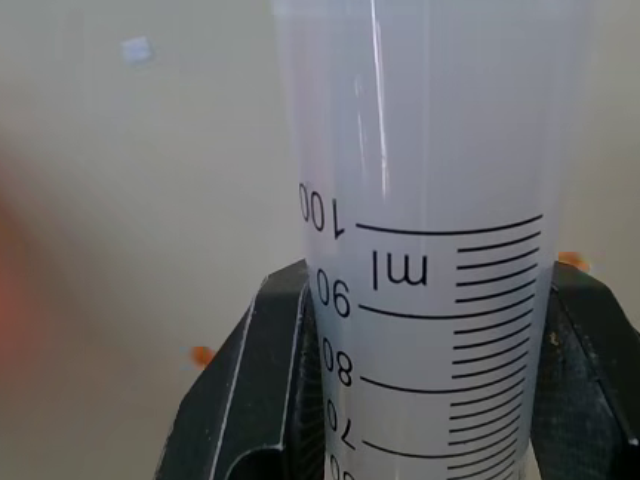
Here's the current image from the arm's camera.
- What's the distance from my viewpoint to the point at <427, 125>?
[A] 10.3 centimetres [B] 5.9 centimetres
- [B]
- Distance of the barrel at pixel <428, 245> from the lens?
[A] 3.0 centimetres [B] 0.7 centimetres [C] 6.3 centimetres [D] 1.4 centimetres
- [C]
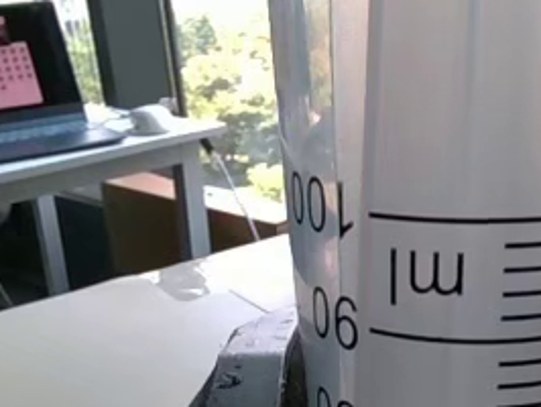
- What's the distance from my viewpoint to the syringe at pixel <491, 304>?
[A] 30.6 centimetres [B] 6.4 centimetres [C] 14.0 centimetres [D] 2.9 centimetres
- [B]
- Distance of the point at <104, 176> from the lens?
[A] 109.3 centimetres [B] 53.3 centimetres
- [A]
